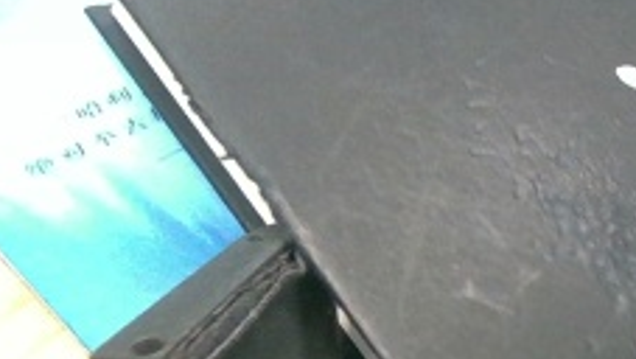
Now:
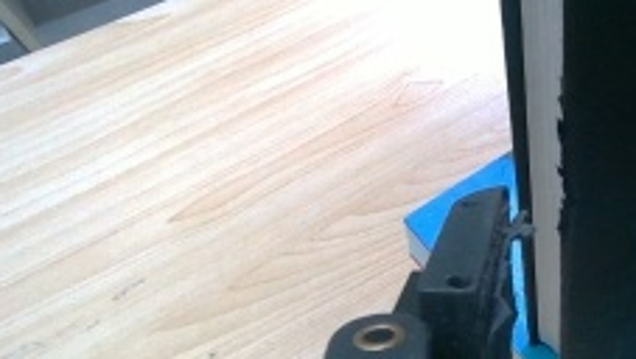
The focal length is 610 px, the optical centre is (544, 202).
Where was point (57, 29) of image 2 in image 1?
out of view
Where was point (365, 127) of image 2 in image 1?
out of view
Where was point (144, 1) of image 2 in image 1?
out of view
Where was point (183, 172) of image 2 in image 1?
out of view
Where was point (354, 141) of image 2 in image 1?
out of view
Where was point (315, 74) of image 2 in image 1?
out of view
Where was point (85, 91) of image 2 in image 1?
out of view
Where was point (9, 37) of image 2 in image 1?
out of view
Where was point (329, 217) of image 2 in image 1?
out of view
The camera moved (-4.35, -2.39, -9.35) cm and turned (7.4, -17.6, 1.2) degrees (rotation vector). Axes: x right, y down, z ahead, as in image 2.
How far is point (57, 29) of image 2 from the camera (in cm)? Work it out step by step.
Match in image 1: out of view, so can't triangulate
Depth by eye: about 133.5 cm
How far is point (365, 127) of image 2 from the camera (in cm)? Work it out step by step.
Match in image 1: out of view, so can't triangulate
Depth by eye: about 33.1 cm
